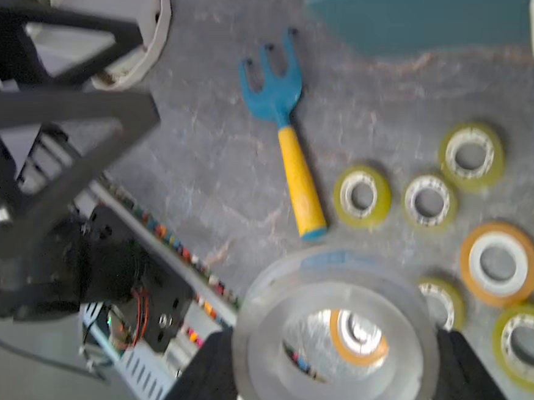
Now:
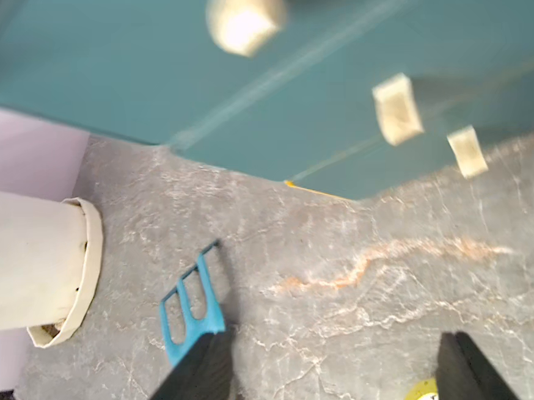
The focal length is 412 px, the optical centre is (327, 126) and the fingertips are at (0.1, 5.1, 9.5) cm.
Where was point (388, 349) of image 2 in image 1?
[435, 112]
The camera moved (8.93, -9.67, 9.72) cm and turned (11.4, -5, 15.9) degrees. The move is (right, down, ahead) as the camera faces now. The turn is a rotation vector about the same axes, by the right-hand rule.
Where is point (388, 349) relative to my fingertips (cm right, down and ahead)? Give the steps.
Match in image 1: (435, 112)
Lens distortion: small, but non-square pixels can throw off triangulation
Depth ≈ 24.8 cm
Right of the camera ≈ 3.7 cm
Down from the camera ≈ 12.5 cm
From the fingertips = (right, down, depth) − fingertips = (3.7, 12.5, 24.8) − (0.1, 5.1, 9.5) = (3.6, 7.4, 15.3) cm
Is that point where the fingertips would close? no
